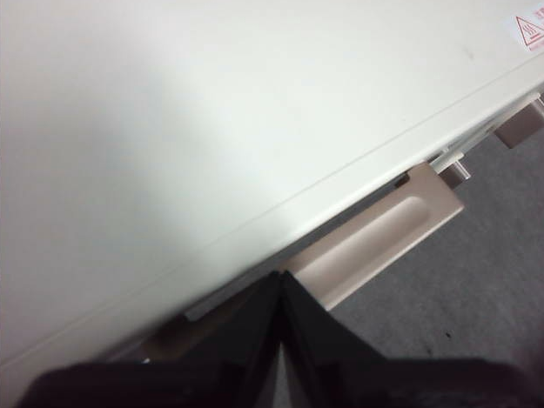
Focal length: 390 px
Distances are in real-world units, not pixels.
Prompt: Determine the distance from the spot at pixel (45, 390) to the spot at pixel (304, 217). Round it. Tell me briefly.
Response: 10 centimetres

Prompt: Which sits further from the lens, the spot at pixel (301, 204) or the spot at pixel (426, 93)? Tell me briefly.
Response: The spot at pixel (426, 93) is further away.

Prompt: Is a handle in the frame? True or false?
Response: True.

